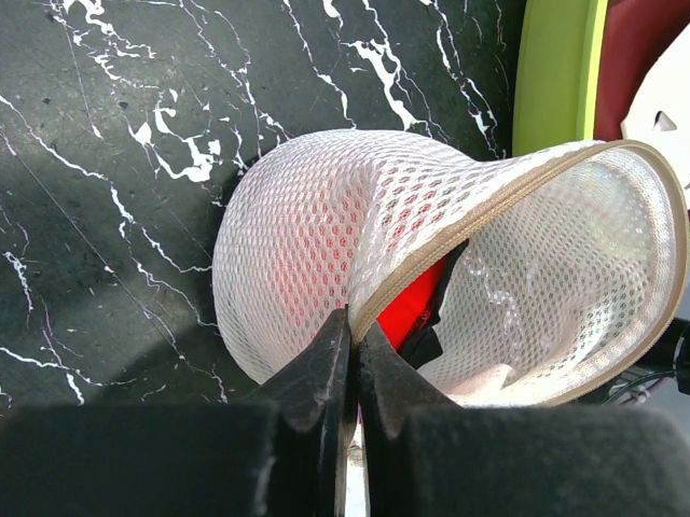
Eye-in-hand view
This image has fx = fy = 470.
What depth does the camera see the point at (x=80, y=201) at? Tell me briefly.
About 0.213 m.

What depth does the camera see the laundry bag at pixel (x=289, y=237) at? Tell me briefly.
About 0.178 m.

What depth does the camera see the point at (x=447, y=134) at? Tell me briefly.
About 0.323 m.

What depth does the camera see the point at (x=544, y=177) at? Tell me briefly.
About 0.119 m.

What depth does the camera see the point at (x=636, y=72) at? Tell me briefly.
About 0.315 m.

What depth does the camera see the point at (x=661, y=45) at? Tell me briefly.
About 0.316 m.

